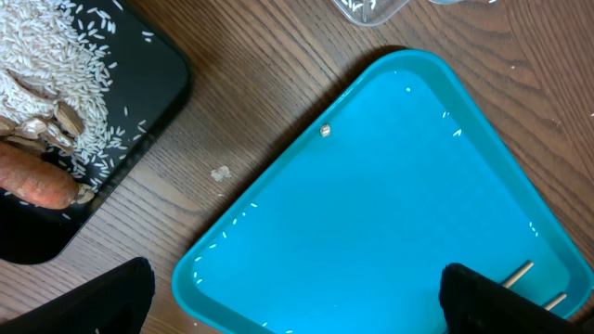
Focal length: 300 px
how much to move the arm left or right and up or down so it lines up with the black tray at pixel x=149, y=88 left: 10.4 cm and up: 3.0 cm
left or right to line up w/ the teal tray at pixel x=391, y=199? right
How far in front of the end effector tip, along its axis, is the black tray at pixel x=149, y=88? 14.3 cm
How far must the jaws travel forward to reach the level of the teal tray at pixel x=391, y=199? 16.8 cm
